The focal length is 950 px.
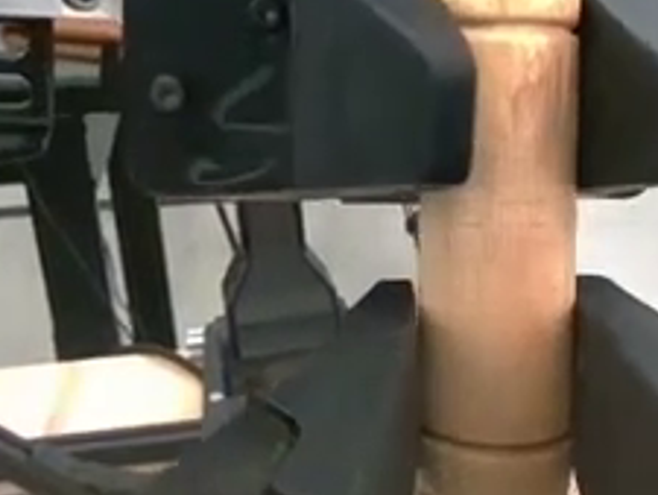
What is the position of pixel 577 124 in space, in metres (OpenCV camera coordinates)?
(0.026, -0.013, 0.098)

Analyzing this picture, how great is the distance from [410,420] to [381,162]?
2.6 centimetres

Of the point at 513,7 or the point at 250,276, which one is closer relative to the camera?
the point at 513,7

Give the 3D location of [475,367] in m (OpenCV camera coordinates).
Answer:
(0.015, 0.012, 0.098)

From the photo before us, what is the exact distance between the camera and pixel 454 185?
0.091m

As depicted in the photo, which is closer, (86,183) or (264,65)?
(264,65)

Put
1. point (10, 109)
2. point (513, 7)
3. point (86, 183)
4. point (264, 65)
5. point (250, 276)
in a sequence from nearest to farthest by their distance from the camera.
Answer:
1. point (513, 7)
2. point (264, 65)
3. point (10, 109)
4. point (250, 276)
5. point (86, 183)

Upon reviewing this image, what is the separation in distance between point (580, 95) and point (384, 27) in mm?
22

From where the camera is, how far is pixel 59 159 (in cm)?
109.1

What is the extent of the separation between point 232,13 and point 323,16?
4.1cm

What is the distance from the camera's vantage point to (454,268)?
3.85 inches

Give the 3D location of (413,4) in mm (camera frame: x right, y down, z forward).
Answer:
(9, -25, 94)

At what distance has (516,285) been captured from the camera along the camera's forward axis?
0.096m

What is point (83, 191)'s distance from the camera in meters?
1.120

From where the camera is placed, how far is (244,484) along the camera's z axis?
0.063 metres

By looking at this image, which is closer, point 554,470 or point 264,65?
point 554,470

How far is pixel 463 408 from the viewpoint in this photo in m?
0.099

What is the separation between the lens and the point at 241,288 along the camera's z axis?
2.032 ft

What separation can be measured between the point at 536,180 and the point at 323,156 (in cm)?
2.7

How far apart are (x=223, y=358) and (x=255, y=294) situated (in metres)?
0.076

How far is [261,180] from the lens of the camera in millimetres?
140

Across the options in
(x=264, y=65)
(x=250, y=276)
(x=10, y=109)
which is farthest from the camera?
(x=250, y=276)

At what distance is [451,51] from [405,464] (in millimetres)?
38
